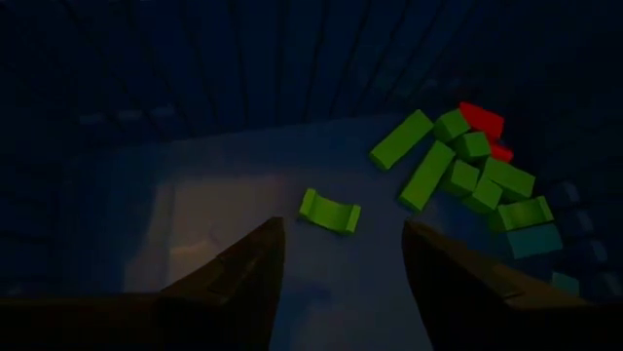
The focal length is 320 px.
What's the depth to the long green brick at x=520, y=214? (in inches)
approximately 13.8 inches
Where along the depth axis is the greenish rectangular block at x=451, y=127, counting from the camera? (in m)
approximately 0.372 meters
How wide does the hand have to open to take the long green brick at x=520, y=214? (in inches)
approximately 1.1 inches
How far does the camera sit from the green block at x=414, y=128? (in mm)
approximately 378 millimeters
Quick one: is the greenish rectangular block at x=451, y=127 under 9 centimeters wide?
yep
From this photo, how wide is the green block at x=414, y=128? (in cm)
approximately 2.9 centimeters
